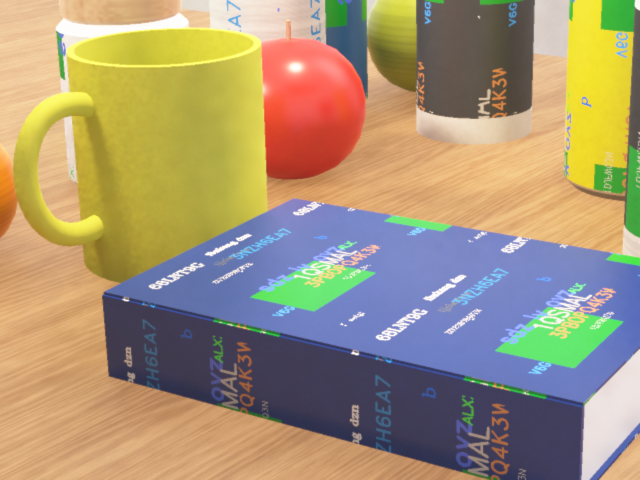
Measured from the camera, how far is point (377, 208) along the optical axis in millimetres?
685

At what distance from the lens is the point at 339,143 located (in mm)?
709

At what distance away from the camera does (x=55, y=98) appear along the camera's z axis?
566 millimetres

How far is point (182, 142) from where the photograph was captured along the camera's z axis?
572mm

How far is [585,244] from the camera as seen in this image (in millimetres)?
629

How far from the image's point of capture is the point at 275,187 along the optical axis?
28.44 inches

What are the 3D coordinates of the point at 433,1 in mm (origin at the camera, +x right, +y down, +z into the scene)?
(63, -133, 775)

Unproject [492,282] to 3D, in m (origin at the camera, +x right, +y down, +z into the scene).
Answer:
(0.062, 0.015, 0.497)

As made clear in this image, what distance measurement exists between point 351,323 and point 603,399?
0.088 meters

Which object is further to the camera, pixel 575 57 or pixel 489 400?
pixel 575 57

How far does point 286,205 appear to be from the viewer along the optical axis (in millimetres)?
587

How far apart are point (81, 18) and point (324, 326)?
0.939 ft

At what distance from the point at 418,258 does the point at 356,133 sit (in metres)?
0.206

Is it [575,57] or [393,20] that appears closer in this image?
[575,57]

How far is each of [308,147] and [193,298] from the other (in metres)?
0.225

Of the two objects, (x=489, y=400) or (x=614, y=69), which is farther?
(x=614, y=69)

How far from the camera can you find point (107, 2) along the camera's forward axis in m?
0.677
